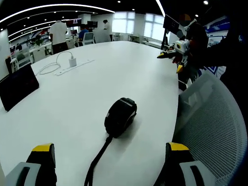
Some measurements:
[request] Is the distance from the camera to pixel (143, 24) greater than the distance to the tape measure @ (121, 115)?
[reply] Yes.
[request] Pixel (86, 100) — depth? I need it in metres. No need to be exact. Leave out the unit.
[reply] 0.30
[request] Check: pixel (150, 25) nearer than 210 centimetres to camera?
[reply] No.
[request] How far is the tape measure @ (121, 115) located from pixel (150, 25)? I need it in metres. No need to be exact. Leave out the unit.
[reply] 5.47
